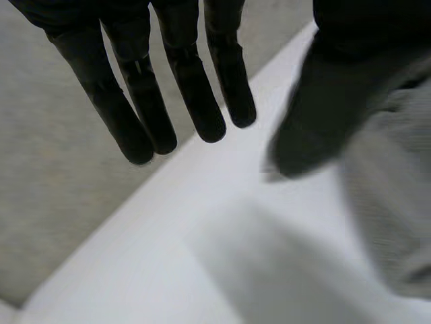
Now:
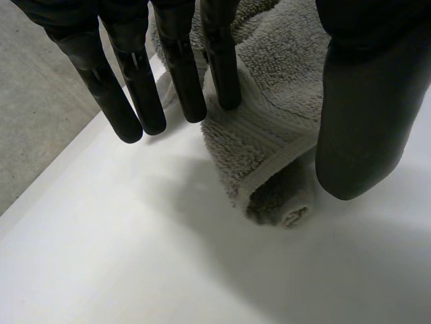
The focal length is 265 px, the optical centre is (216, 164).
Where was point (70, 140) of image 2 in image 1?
[172, 153]
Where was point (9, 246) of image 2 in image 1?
[129, 239]
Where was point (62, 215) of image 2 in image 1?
[173, 222]
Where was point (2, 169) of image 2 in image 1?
[122, 172]
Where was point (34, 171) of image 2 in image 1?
[143, 176]
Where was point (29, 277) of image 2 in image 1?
[150, 269]
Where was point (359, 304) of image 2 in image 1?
out of view
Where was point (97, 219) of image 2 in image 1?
[208, 233]
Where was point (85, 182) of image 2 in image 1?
[193, 196]
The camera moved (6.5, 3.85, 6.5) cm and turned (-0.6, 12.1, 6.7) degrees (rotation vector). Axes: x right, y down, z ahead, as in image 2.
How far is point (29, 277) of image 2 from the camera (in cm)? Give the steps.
Match in image 1: (150, 269)
Lens distortion: small
Without the rotation = (150, 269) rotated by (0.6, -12.1, -6.7) degrees = (101, 284)
Parallax in x = 101 - 29 = 72 px
Pixels from centre = 101 - 216 = -115 px
Depth = (focal length · move right - pixels from centre · move ahead) / parallax = (265 · 6.5 - (-115) · 6.5) / 72 = (1722.5 - (-747.5)) / 72 = 2470 / 72 = 34.3 cm
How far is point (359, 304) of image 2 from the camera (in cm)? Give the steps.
Match in image 1: out of view, so can't triangulate
Depth ≈ 16.1 cm
